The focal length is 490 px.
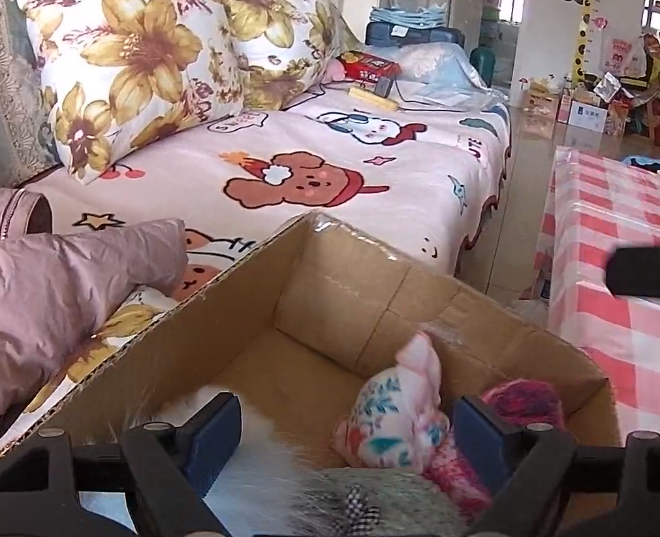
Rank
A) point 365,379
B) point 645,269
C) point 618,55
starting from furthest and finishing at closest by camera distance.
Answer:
1. point 618,55
2. point 365,379
3. point 645,269

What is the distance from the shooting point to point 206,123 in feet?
3.510

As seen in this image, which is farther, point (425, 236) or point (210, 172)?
point (210, 172)

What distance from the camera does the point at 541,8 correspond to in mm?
3400

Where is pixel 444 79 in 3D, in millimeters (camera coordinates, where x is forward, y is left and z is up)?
(1690, -420, 710)

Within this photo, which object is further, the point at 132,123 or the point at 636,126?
the point at 636,126

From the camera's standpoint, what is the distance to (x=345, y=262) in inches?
12.35

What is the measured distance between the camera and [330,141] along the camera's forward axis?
1.073 metres

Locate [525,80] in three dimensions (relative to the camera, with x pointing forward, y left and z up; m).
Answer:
(3.765, -1.682, 1.650)

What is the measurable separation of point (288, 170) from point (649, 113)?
3.877m

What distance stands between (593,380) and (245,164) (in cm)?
78.0

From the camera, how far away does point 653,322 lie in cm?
38.3

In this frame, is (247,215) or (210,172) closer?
(247,215)

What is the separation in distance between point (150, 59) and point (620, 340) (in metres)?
0.890

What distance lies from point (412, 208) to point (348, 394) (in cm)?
51.1

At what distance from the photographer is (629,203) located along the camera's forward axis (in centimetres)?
66.3

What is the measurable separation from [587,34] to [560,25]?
9.81 inches

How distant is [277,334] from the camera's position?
0.348 metres

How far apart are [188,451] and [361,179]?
0.809 meters

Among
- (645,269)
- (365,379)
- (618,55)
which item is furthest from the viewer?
(618,55)

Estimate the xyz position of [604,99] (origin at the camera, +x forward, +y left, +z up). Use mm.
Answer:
(3383, -2250, 1422)

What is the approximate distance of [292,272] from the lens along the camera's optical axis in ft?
1.076

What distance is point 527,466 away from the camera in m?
0.079
